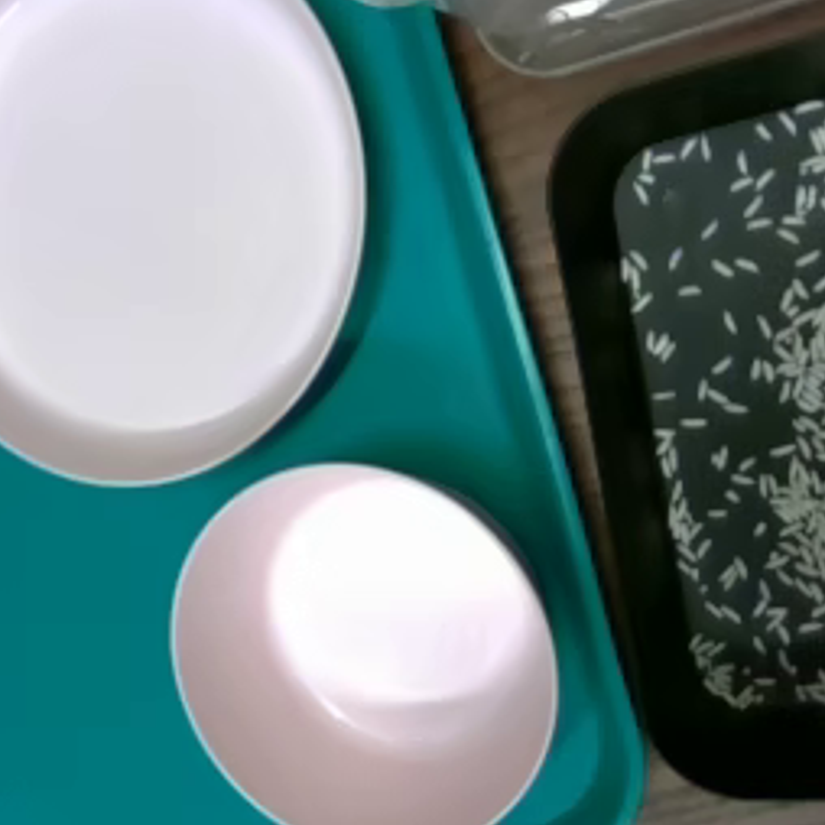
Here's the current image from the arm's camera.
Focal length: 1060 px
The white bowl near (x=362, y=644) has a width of 0.126 m.
